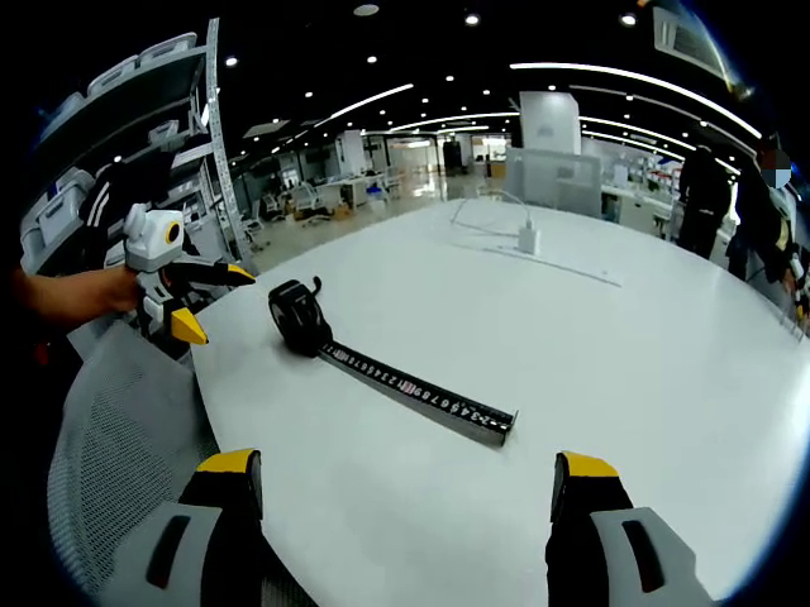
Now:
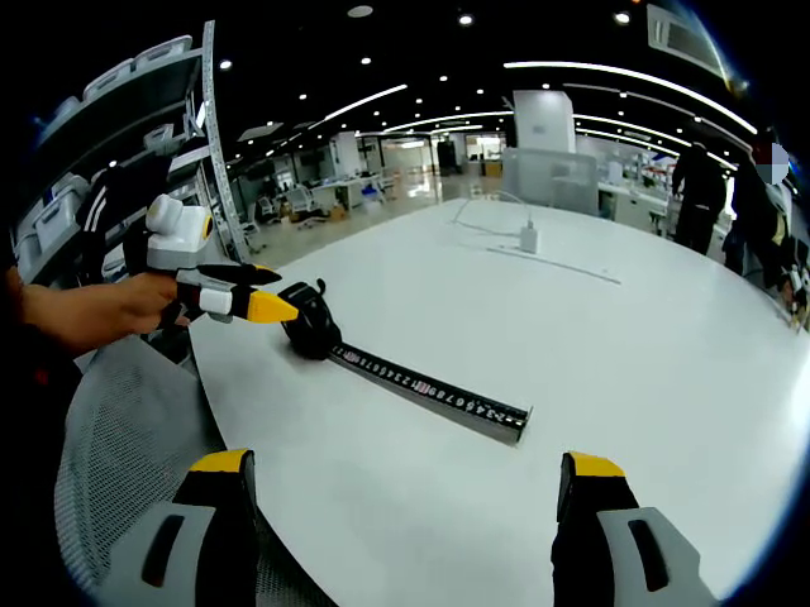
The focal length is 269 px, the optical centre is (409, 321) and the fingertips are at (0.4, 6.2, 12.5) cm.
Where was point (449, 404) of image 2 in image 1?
[434, 405]
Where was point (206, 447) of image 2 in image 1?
[201, 442]
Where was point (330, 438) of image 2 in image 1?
[317, 435]
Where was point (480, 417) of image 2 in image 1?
[464, 420]
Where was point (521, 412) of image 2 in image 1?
[506, 415]
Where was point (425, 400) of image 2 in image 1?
[410, 400]
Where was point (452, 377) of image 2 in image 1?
[439, 378]
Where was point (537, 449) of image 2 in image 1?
[523, 453]
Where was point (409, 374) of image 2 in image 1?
[396, 374]
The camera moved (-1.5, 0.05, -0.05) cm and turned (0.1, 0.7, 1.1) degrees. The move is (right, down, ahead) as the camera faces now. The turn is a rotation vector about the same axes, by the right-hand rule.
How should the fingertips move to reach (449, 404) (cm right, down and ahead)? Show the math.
Match in image 1: (434, 405)
Lens distortion: small
With the camera's turn undone = (434, 405) rotated by (-0.1, -0.7, -1.1) degrees = (432, 405)
Disparity in x = 432 − 449 = -17 px
Pixels from centre = 432 − 409 = 23 px
Depth = (focal length × move right − pixels from centre × move ahead) ÷ disparity = (269 × (-1.5) − 23 × (-0.05)) ÷ (-17) = (-403.5 − (-1.15)) ÷ (-17) = -402.35 ÷ (-17) = 23.7 cm
Right of the camera ≈ 3.7 cm
Down from the camera ≈ 7.6 cm
From the fingertips = (right, down, depth) − fingertips = (3.7, 7.6, 23.7) − (0.4, 6.2, 12.5) = (3.3, 1.4, 11.2) cm
Between the fingers? no
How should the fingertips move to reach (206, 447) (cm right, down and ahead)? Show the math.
Match in image 1: (201, 442)
Lens distortion: too large to triangulate
Estimated depth ≈ 22.0 cm
Right of the camera ≈ -23.5 cm
Down from the camera ≈ 14.6 cm
From the fingertips = (right, down, depth) − fingertips = (-23.5, 14.6, 22.0) − (0.4, 6.2, 12.5) = (-23.9, 8.4, 9.5) cm
Between the fingers? no
